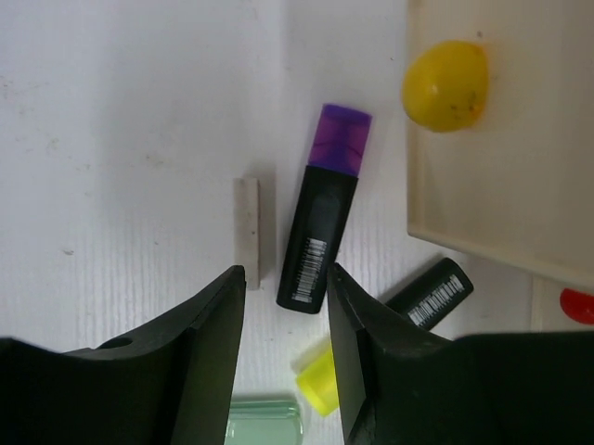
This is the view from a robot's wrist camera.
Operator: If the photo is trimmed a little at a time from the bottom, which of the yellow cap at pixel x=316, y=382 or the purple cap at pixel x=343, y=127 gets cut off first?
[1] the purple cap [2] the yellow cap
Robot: [2] the yellow cap
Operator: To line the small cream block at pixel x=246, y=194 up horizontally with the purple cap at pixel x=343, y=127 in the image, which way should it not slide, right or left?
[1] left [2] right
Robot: [1] left
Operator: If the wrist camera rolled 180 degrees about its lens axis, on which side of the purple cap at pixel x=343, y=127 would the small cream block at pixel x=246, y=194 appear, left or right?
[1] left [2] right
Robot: [2] right
